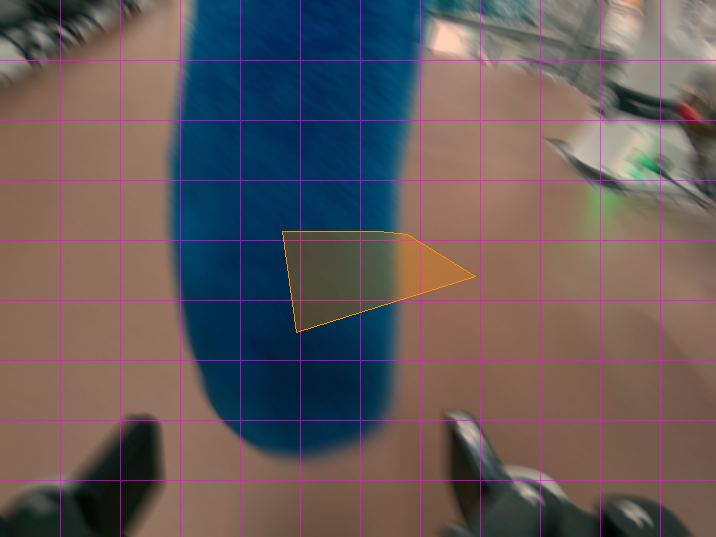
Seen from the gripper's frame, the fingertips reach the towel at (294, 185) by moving 0.0 in left, 3.1 in up and 0.8 in back.
